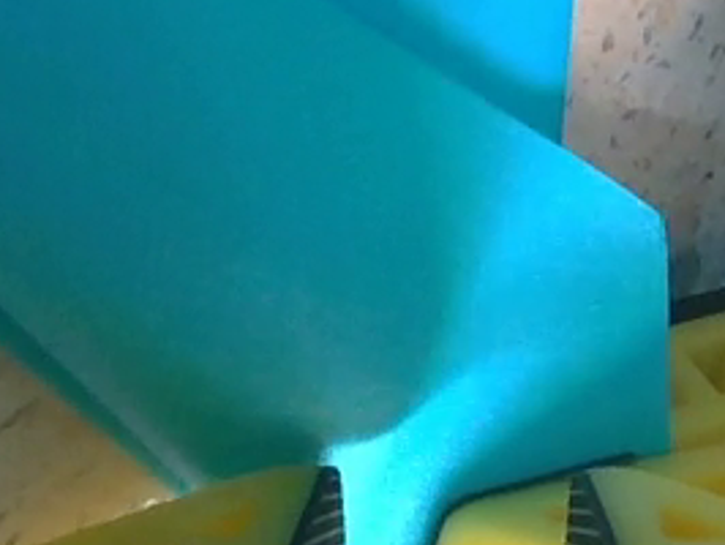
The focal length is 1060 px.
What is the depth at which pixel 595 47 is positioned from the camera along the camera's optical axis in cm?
11.5

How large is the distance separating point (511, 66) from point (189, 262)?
1.56 inches

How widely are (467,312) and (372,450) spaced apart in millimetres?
17

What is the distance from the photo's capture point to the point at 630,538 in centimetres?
7.6

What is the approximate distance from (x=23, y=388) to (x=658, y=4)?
8.2 cm

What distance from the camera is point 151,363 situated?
84 millimetres

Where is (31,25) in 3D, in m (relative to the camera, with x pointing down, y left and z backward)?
(-0.015, 0.020, -0.064)

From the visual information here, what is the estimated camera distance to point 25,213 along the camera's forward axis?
0.070 m

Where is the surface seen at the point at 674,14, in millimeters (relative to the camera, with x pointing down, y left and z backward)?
(-31, -38, -125)

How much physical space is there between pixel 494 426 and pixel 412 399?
0.012 meters

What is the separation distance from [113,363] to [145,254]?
1.0 centimetres

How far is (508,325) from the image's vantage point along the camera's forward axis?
0.101 metres

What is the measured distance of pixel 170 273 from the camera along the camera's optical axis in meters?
0.079

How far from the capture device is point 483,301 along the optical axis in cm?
9.8

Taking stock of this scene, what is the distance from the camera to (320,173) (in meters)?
0.082

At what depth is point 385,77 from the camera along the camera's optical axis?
80 mm

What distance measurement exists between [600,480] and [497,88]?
3.8 centimetres

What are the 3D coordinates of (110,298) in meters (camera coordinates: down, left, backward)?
(0.002, 0.018, -0.078)
